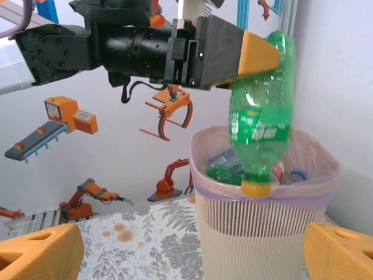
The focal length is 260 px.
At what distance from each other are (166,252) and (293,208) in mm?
371

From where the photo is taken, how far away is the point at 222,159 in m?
0.55

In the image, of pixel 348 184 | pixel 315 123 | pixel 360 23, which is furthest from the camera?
pixel 315 123

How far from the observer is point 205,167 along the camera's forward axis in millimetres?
533

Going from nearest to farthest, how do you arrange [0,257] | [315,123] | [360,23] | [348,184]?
[0,257], [360,23], [348,184], [315,123]

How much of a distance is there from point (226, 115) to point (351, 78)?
1.184ft

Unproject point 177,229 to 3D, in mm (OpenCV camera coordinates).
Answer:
(-25, 246, 699)

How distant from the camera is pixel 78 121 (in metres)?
0.70

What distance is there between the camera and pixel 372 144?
62.0 centimetres

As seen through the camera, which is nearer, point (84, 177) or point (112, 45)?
point (112, 45)

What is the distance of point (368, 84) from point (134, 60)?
1.999 ft

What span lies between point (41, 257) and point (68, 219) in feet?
2.73

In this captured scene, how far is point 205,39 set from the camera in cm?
22.0

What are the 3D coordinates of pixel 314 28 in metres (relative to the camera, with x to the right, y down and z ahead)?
(0.379, -0.330, 0.745)

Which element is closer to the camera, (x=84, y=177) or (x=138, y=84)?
(x=138, y=84)

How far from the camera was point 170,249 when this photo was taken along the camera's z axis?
0.64 meters

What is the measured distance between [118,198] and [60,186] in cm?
18.0

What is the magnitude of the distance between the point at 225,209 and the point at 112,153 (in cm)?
47.7

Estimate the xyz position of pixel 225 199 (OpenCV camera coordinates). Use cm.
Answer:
(5.8, 8.9, 37.9)

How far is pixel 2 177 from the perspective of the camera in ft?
2.29

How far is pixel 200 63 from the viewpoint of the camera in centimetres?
22.7

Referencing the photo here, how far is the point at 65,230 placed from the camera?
0.09 meters
